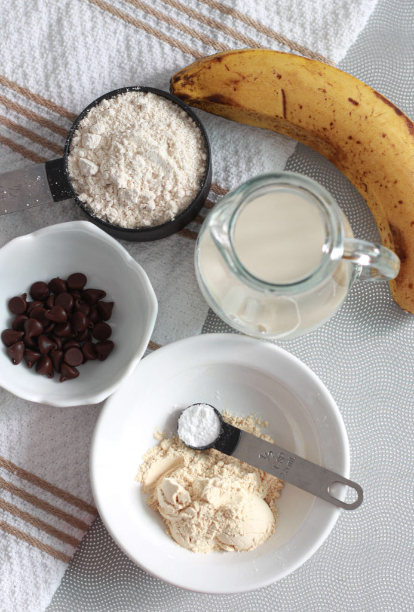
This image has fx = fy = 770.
> Tell me the distance from the camera to the glass pitcher at pixel (281, 256).
About 36.1 centimeters from the camera.
> Please report the distance between the lens and the white ceramic bowl at pixel (237, 394).
That's 47.3 centimeters.
> How far do you reckon the metal measuring spoon at pixel (279, 462) is from the white ceramic bowl at pixel (237, 394)?
Somewhere around 5.2 centimeters.
